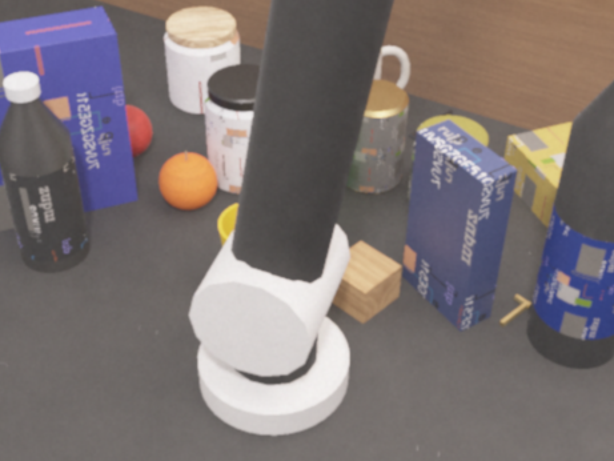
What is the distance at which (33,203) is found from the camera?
3.070 ft

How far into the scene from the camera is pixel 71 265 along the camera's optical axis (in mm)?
997

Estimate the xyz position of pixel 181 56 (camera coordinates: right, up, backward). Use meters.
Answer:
(-0.148, 0.206, -1.163)

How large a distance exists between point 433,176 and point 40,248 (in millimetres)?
394

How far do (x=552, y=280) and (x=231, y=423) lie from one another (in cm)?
30.8

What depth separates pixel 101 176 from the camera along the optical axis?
3.437ft

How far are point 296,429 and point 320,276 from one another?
0.482ft

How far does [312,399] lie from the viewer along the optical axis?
32.51 inches

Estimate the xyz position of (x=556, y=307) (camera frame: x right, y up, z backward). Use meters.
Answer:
(0.223, -0.069, -0.869)

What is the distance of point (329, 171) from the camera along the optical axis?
2.252 ft

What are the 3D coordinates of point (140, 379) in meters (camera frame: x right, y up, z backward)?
(-0.150, -0.134, -0.887)

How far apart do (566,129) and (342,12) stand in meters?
0.576

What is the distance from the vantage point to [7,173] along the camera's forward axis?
923mm

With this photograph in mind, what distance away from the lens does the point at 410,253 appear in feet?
3.160

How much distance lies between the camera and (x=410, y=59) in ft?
5.021

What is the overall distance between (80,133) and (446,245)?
15.43 inches

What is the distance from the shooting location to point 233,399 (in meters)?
0.825
